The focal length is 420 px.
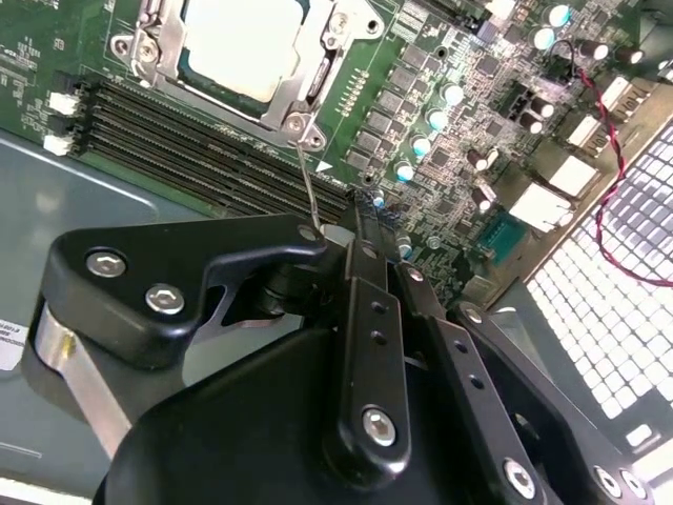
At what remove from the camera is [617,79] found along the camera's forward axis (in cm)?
17.1

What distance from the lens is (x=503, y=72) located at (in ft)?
0.604

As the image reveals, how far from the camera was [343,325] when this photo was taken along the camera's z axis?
0.085 m

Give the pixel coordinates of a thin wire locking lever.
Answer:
[306,179]

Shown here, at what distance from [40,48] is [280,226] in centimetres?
15.9

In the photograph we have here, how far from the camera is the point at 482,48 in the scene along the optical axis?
0.588 feet

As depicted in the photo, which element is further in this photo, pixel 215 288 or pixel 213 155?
pixel 213 155

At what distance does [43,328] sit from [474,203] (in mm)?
195

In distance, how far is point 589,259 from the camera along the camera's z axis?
0.170 meters

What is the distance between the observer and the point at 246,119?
0.192 metres

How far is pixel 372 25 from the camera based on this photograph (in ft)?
0.577

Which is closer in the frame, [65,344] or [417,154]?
[65,344]

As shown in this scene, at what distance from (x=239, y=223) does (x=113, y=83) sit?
0.437 feet

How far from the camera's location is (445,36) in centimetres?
17.7

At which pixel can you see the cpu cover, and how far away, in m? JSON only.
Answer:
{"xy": [317, 74], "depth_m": 0.181}

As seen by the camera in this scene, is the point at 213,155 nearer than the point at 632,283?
No

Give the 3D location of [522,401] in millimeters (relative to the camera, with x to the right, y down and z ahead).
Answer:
(43, 35, 96)

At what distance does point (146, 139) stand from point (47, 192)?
49 mm

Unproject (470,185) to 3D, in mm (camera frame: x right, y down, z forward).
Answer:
(69, -33, 213)
